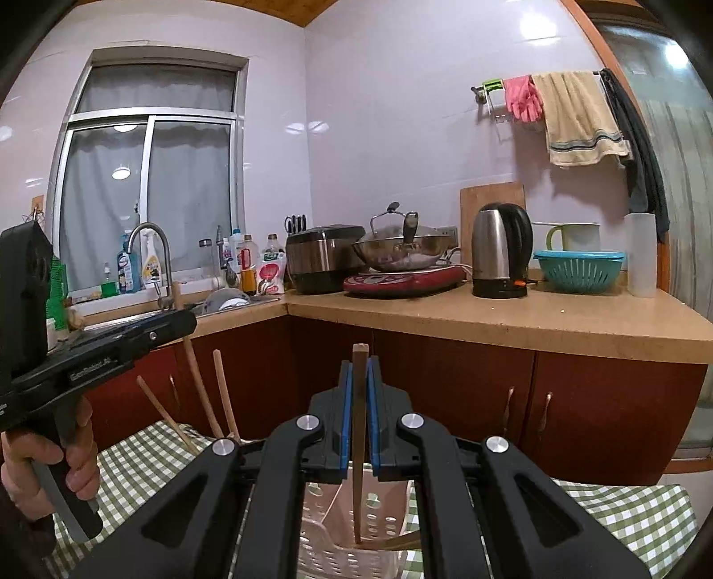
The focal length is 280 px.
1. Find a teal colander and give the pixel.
(579, 270)
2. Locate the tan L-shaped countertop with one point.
(513, 319)
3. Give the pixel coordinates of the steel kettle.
(501, 250)
